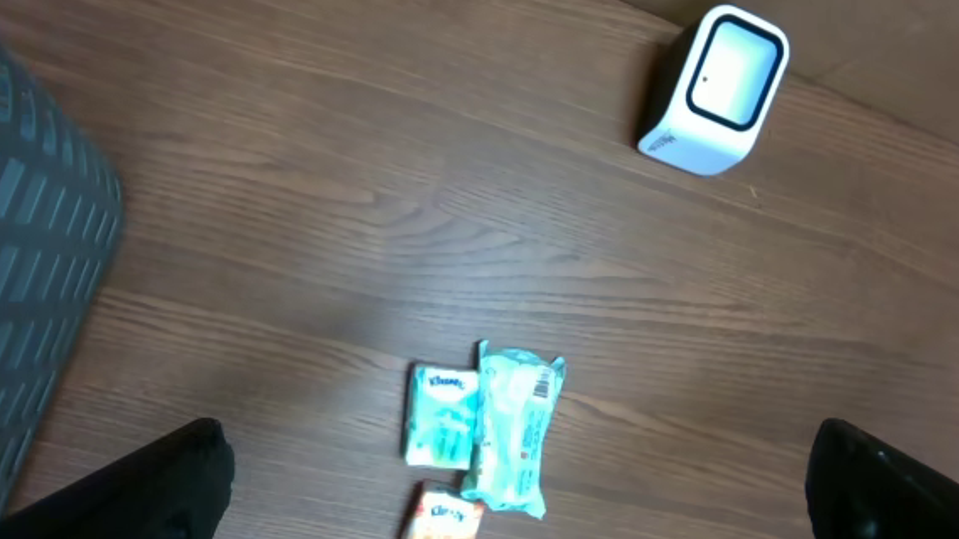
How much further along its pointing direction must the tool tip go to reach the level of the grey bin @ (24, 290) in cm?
Still 16.9 cm.
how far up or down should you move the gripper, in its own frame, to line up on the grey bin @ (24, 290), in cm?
It's 6.5 cm down in the gripper's frame.
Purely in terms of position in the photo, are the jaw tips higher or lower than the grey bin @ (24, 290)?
The jaw tips are lower in the photo.
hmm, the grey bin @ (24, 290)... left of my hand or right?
That's left.
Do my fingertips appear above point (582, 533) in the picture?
Yes.
